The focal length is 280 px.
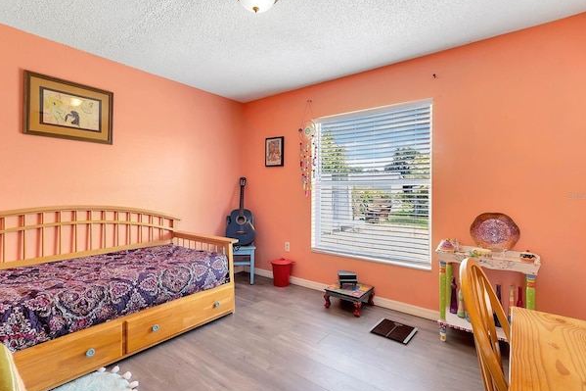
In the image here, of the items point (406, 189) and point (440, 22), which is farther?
point (406, 189)

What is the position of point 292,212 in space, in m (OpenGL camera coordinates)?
(-0.01, -0.20, -3.47)

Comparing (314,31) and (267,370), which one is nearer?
(267,370)

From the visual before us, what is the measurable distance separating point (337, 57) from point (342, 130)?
78cm

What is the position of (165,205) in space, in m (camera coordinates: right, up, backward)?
(-1.42, -0.11, -3.13)

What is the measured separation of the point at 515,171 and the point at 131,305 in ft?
9.60

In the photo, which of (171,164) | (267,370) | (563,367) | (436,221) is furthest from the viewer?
(171,164)

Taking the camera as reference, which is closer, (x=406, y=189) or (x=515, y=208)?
(x=515, y=208)

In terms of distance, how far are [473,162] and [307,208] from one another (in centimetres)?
169

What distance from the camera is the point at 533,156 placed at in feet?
6.88

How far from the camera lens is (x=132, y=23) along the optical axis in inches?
80.9

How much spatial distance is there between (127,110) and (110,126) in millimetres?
254

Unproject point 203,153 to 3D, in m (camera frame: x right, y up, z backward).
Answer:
(-1.11, 0.52, -3.51)

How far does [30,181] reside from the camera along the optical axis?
87.4 inches

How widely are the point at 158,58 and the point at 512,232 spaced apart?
330 cm

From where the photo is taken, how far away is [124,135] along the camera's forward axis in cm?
278

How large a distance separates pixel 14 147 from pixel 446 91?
3.51 meters

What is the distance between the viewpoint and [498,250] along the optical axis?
2136 millimetres

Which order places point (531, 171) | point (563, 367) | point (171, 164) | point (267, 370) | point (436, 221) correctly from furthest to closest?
point (171, 164), point (436, 221), point (531, 171), point (267, 370), point (563, 367)

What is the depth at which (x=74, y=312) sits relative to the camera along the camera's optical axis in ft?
5.43

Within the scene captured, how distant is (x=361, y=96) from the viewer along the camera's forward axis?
2.92 m

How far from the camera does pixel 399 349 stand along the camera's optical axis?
2.01 m

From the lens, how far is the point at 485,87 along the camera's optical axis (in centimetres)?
227
